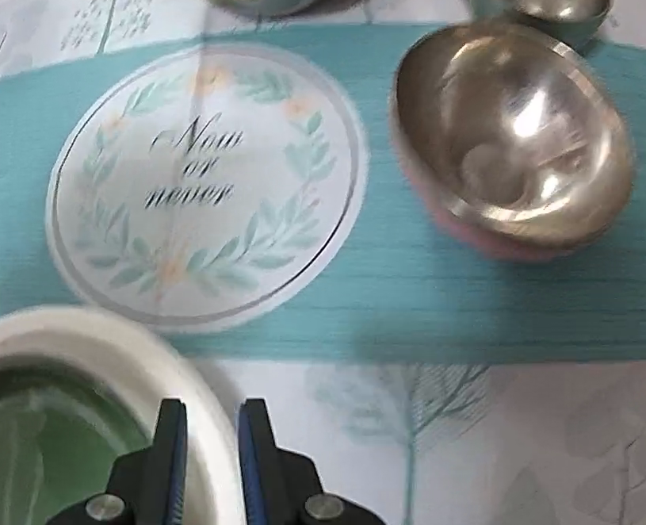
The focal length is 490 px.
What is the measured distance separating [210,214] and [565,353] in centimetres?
20.5

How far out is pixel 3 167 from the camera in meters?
0.293

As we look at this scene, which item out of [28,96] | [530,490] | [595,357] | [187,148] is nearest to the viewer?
[530,490]

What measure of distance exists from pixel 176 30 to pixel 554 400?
1.134 feet

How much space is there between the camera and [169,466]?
8.5cm

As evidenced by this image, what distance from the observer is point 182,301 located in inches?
9.69

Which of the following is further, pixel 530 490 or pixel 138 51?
pixel 138 51

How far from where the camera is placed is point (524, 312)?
23.3 centimetres

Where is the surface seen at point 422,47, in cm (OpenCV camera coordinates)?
(5.2, -10.2, 21.4)

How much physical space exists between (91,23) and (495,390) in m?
0.401

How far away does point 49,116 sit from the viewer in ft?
1.006

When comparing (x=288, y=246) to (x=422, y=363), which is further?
(x=288, y=246)

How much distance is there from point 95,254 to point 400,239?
0.173 meters

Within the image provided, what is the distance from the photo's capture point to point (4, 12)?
37.4 centimetres

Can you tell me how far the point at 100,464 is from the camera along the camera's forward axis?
7.66 inches

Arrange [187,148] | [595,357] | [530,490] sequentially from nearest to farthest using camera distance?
[530,490]
[595,357]
[187,148]

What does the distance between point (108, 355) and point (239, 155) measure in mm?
136

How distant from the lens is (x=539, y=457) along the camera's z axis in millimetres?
207

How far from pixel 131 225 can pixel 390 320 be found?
15.6cm

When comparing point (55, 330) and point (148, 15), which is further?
point (148, 15)

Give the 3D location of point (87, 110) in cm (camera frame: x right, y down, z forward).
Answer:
(-16.2, -11.1, 30.3)

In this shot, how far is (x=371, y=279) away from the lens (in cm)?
24.5

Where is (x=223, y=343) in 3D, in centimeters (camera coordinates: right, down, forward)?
(-4.9, 4.1, 23.7)
